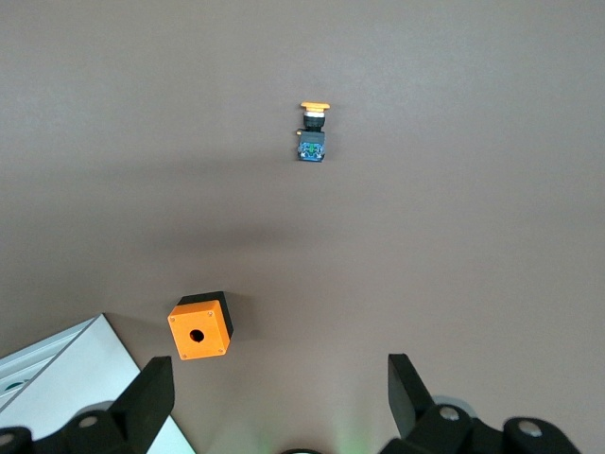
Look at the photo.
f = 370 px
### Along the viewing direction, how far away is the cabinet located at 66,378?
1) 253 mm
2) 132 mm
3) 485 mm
3) 485 mm

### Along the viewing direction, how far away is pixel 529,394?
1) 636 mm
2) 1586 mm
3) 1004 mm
1) 636 mm

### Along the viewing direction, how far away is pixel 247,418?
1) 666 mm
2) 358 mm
1) 666 mm

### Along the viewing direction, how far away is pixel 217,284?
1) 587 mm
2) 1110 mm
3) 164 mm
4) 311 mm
1) 587 mm

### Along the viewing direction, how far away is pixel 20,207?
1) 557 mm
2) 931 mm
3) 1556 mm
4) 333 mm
1) 557 mm

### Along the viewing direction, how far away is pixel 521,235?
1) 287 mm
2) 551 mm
2) 551 mm

